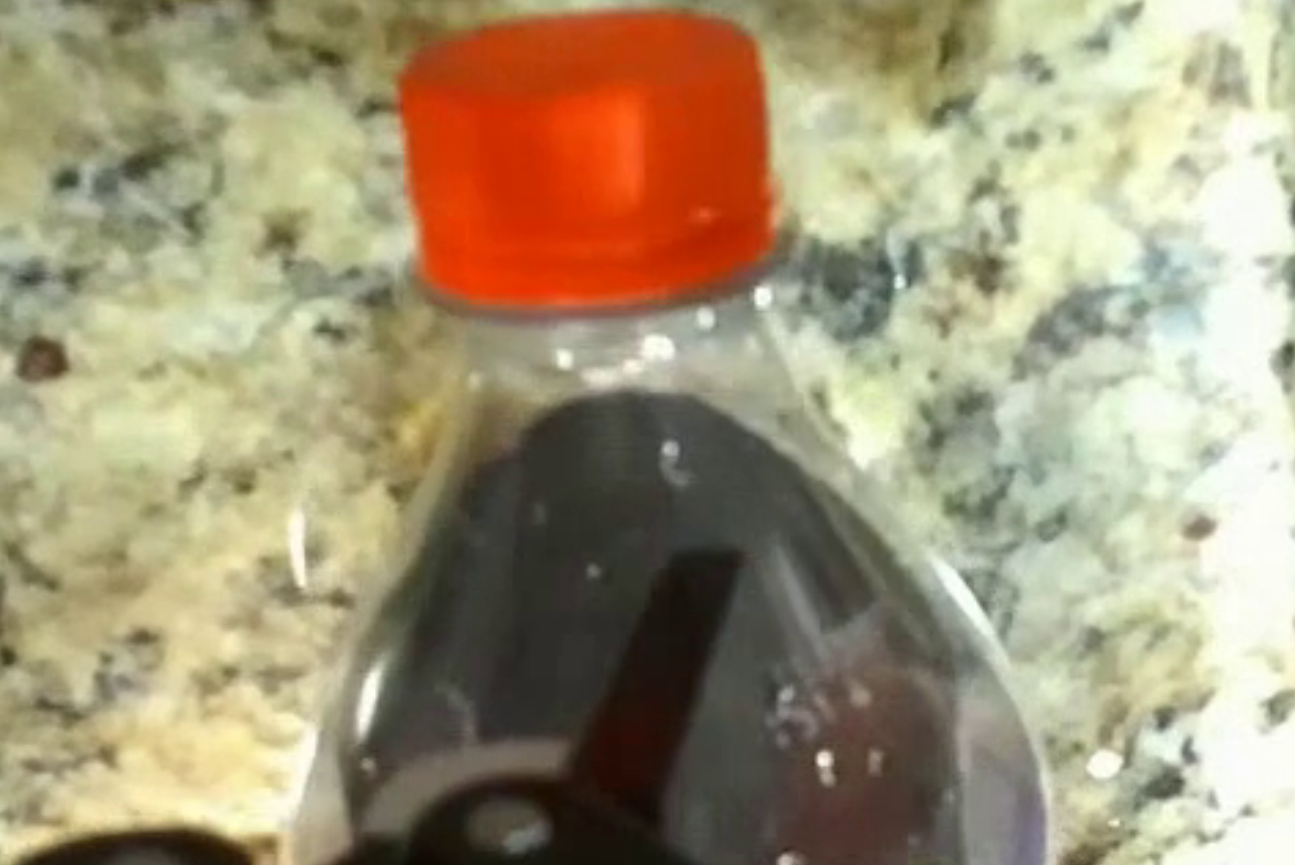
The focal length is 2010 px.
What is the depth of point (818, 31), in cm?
20.3
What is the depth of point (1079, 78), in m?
0.213
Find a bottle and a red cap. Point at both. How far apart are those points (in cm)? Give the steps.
Bottle: at (646, 451), depth ≈ 16.4 cm
Red cap: at (585, 116), depth ≈ 15.3 cm
Offset across the image ≈ 2.6 cm
Depth offset = 16.4 − 15.3 = 1.1 cm
Total distance = √(offset across the image² + depth offset²) = √(2.6² + 1.1²) = 2.8 cm
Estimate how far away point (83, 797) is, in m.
0.214
